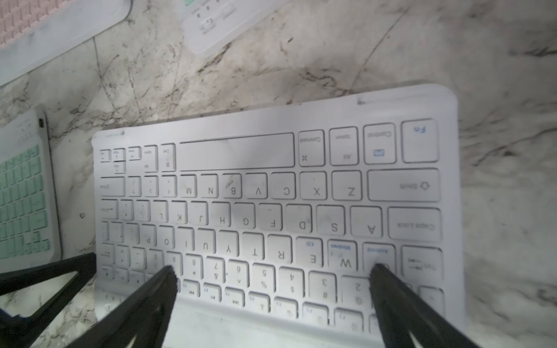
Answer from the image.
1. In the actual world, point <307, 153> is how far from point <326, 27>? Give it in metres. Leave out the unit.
0.064
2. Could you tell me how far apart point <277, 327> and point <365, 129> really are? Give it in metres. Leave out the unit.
0.114
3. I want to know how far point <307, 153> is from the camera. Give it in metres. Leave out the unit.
0.106
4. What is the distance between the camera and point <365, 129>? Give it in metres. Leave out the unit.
0.096
